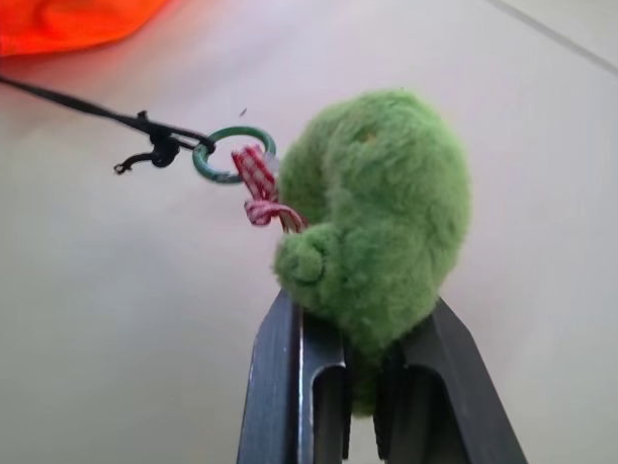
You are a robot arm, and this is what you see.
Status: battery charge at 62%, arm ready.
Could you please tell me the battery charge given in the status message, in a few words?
62%
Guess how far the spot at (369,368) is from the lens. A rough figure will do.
7 cm
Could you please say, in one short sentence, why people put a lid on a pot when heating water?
A lid keeps heat in, so the water boils sooner.
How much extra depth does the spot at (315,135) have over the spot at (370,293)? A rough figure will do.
2 cm
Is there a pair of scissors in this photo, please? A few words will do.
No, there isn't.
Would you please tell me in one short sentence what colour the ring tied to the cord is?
The ring is green.
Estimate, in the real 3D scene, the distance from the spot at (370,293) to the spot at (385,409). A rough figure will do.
2 cm
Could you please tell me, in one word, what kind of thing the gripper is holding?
Plush
